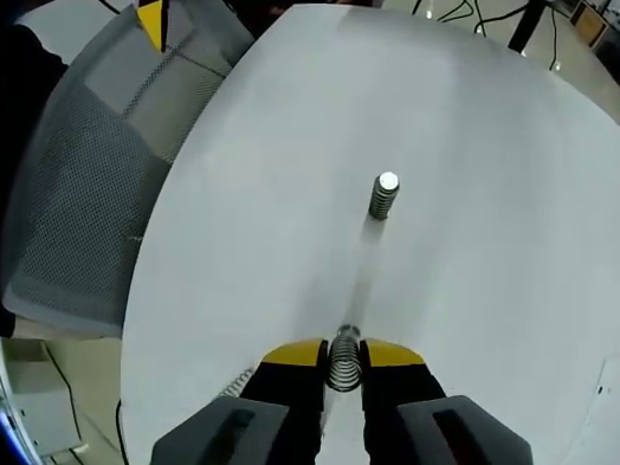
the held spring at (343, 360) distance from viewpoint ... 10.5 centimetres
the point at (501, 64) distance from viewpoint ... 21.7 centimetres
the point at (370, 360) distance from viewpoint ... 8.8 centimetres
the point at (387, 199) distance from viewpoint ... 15.0 centimetres
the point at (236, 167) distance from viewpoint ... 22.5 centimetres
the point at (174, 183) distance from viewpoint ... 23.5 centimetres
